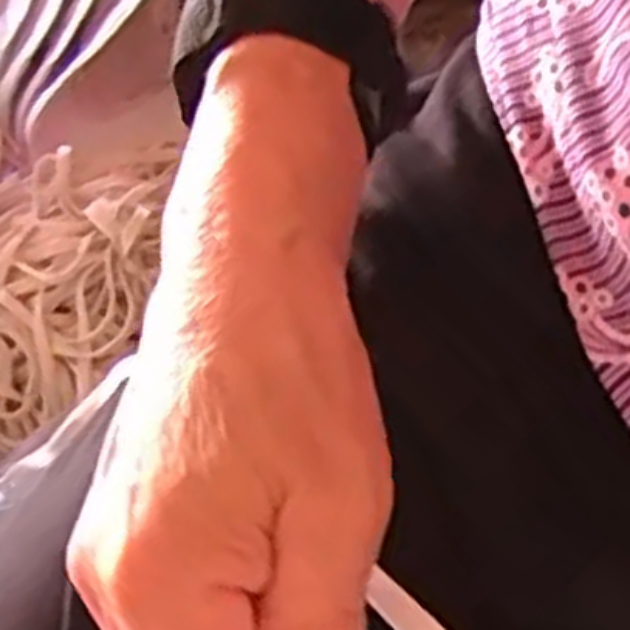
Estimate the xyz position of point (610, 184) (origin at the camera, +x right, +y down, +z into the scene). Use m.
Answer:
(0.078, -0.035, 0.307)

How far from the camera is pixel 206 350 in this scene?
23.8cm

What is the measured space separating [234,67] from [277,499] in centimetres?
9.9

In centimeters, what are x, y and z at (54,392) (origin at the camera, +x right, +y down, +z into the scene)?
(-15.4, 4.5, 68.5)

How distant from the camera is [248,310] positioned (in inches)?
9.49

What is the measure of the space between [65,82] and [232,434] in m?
0.545

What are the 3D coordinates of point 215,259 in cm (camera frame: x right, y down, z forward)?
(-2.1, -1.2, 24.6)

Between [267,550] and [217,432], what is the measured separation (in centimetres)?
2.6

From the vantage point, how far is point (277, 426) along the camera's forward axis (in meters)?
0.232

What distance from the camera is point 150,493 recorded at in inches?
9.13

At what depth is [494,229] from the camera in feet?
1.161

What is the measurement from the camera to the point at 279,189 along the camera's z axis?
25.0cm

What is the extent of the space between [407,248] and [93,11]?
0.474 meters

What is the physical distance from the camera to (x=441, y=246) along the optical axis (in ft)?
1.156

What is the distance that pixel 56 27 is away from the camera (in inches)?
29.62

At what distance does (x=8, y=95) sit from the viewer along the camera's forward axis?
75.1 cm

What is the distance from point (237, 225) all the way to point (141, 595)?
78 mm
